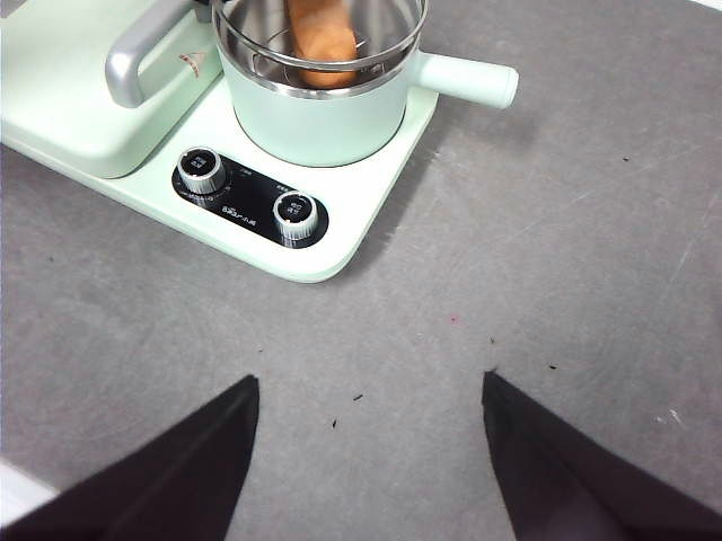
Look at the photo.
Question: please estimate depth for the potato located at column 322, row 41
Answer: Roughly 379 millimetres.

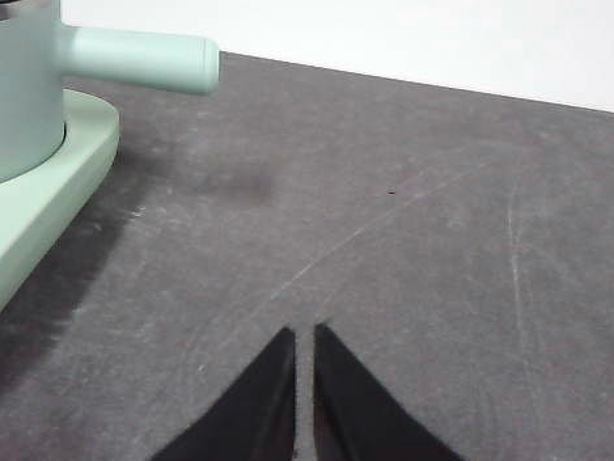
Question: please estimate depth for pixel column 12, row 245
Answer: Roughly 256 millimetres.

